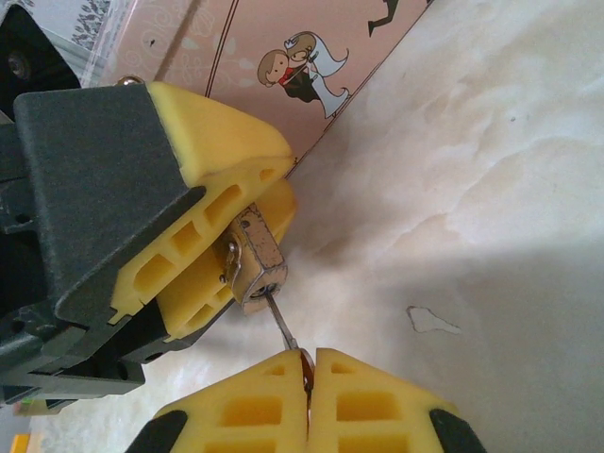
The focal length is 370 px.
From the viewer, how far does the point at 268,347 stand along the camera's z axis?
15.4 cm

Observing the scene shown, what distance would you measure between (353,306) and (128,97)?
9.0 centimetres

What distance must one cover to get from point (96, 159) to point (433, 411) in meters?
0.087

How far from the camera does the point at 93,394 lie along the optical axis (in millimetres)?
112

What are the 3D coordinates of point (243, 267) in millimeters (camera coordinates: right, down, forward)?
(-16, 10, 98)

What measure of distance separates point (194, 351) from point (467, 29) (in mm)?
193

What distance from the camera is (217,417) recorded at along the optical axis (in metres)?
0.064

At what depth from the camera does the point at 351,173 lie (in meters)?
0.143

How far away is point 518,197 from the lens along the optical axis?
0.092 m

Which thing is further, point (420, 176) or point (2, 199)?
point (420, 176)

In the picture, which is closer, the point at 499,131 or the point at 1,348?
the point at 1,348

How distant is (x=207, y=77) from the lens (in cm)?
13.4

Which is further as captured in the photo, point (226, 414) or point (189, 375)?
point (189, 375)

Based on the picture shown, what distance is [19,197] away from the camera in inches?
3.43

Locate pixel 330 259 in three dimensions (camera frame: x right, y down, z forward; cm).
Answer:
(1.1, 1.1, 13.9)

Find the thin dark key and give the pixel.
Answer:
[281, 326]

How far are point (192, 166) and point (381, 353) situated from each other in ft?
0.249

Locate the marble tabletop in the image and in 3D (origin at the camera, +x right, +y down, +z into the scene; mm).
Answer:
(491,189), at (50, -11, 98)

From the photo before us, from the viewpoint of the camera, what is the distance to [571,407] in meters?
0.074

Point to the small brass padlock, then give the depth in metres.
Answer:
(257, 267), 0.094 metres
